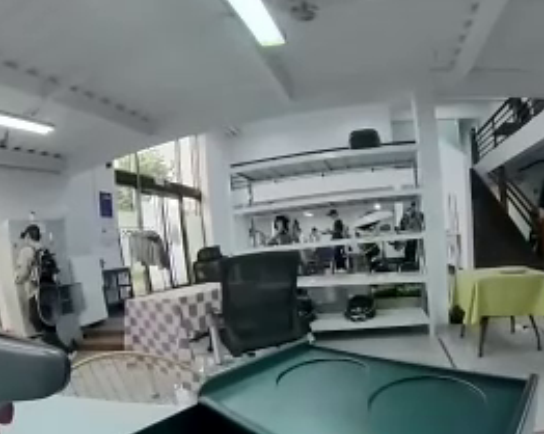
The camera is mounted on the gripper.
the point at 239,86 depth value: 3.7 meters
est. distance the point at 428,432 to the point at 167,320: 2.1 meters
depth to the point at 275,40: 2.4 meters
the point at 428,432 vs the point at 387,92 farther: The point at 387,92
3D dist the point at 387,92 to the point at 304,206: 1.6 meters
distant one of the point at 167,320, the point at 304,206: The point at 304,206
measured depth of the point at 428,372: 0.2 meters
